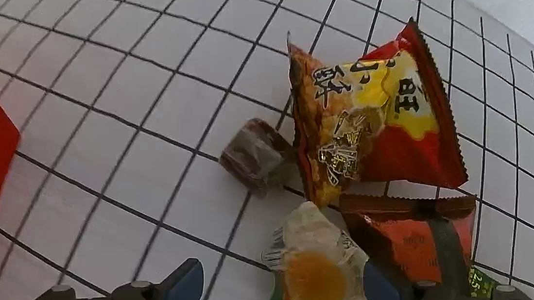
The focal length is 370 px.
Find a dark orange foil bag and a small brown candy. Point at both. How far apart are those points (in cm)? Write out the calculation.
Dark orange foil bag: at (413, 238), depth ≈ 14.5 cm
Small brown candy: at (253, 154), depth ≈ 15.9 cm
Difference across the image ≈ 7.6 cm
Depth difference = 15.9 − 14.5 = 1.4 cm
Total distance = √(difference across the image² + depth difference²) = √(7.6² + 1.4²) = 7.7 cm
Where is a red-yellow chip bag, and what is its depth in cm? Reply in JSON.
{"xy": [370, 117], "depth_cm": 15.1}
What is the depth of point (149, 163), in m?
0.168
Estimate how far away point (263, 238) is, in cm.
16.6
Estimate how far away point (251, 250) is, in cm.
16.3
